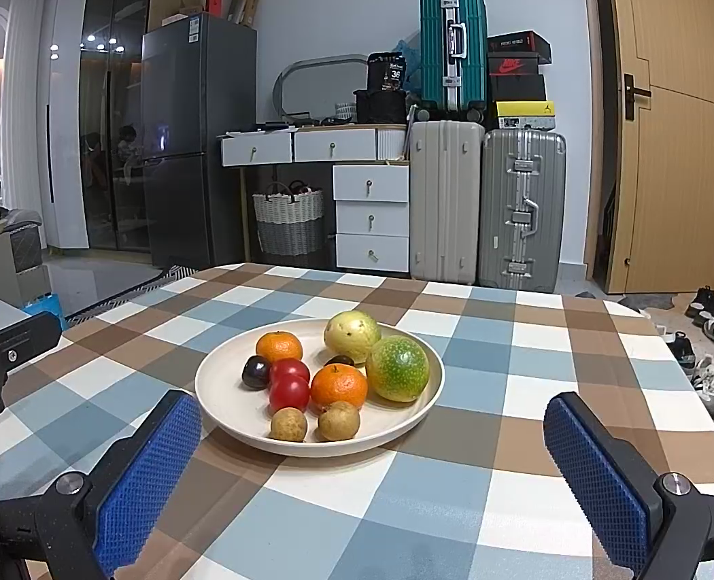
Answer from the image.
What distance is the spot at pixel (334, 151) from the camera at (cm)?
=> around 181.4 centimetres
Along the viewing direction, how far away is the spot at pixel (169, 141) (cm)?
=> around 207.8 centimetres
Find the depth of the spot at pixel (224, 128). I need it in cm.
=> around 211.4 centimetres
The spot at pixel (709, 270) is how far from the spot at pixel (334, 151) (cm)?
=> around 213.7 centimetres
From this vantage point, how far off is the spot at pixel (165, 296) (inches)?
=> around 22.3 inches
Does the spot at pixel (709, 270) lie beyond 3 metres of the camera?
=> no
